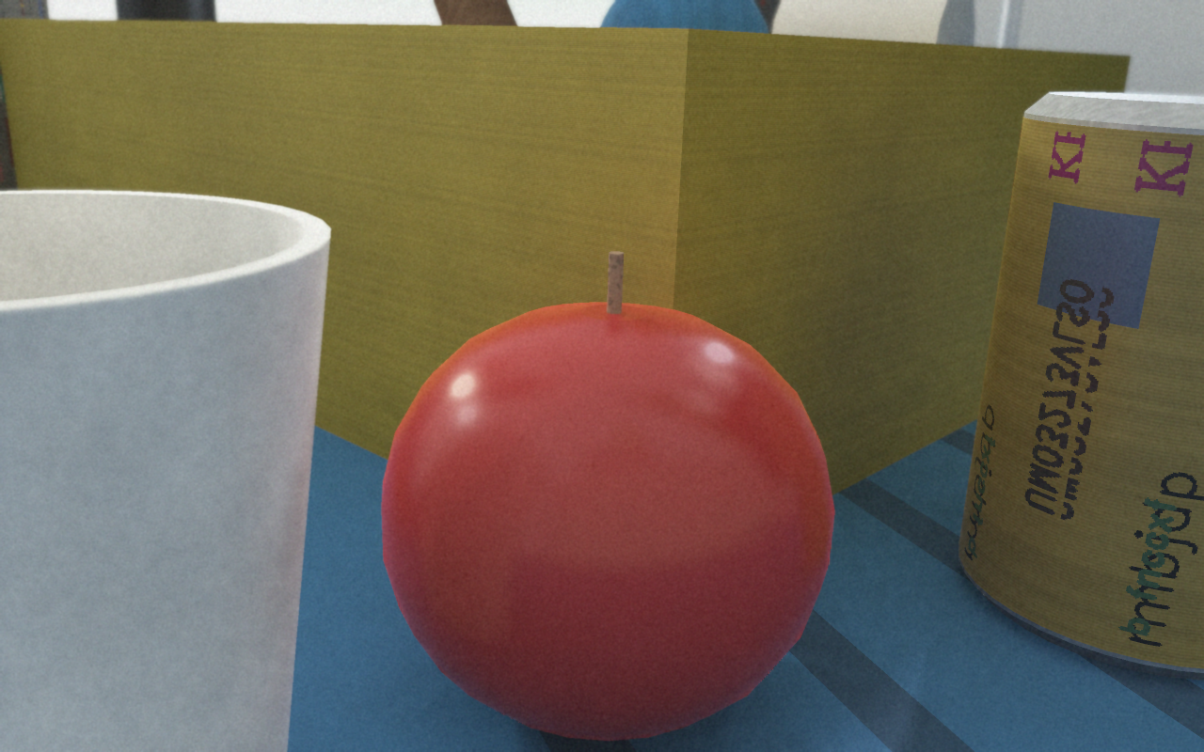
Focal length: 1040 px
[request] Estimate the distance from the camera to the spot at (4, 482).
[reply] The depth is 0.093 m.
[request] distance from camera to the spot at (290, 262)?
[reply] Somewhere near 0.111 m.
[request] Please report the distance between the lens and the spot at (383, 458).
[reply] Its depth is about 0.302 m.
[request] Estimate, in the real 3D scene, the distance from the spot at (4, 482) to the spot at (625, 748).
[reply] It's about 0.118 m.
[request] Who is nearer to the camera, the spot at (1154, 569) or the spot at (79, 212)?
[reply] The spot at (79, 212), it seems.
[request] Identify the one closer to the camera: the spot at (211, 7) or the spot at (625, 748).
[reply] the spot at (625, 748)
